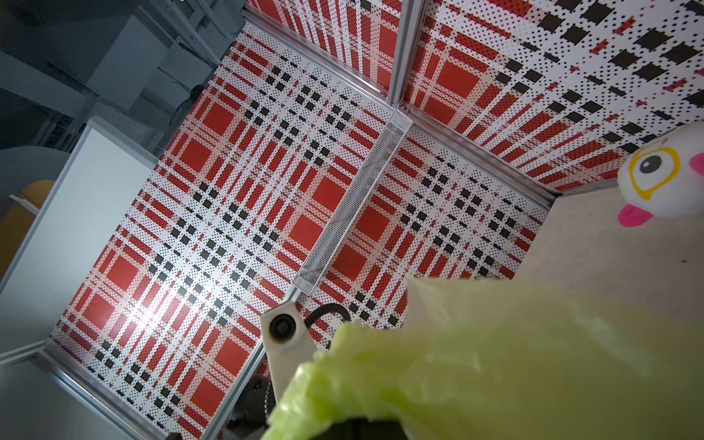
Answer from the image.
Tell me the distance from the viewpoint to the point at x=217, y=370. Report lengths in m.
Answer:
It's about 0.668 meters away.
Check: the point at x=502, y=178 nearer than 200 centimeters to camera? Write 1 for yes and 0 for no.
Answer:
1
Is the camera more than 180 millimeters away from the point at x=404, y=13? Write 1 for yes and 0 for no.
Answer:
1
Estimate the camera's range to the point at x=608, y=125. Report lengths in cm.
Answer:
It's about 40.6 centimeters away.
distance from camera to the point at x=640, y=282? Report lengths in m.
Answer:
It's roughly 0.324 meters from the lens.
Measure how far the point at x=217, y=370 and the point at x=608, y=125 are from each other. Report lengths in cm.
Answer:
roughly 98.8 centimeters
